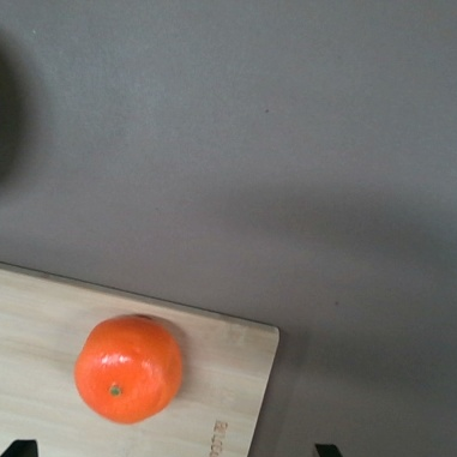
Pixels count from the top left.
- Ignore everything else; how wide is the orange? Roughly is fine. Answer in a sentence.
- I'd estimate 73 mm.
